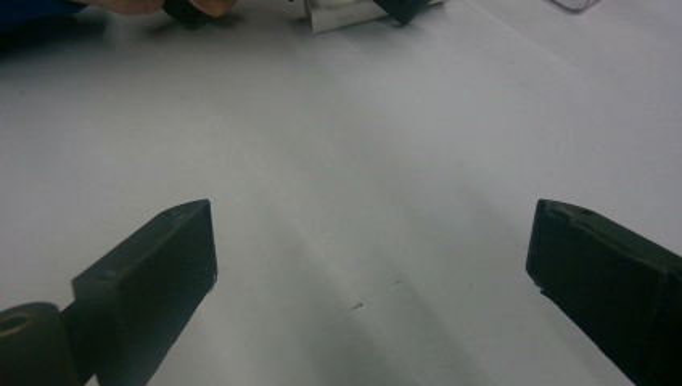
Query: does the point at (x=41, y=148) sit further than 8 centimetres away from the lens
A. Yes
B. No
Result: A.
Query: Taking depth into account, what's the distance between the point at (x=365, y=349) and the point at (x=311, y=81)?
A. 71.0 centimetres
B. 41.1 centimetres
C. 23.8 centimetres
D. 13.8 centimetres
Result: D.
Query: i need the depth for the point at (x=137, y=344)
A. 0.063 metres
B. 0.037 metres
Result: A.
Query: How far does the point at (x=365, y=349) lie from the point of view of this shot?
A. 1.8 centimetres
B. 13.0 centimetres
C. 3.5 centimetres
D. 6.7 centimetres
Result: B.
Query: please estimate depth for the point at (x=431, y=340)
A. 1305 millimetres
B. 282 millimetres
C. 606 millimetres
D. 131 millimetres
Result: D.
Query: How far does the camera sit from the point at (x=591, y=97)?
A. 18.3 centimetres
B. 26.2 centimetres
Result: A.
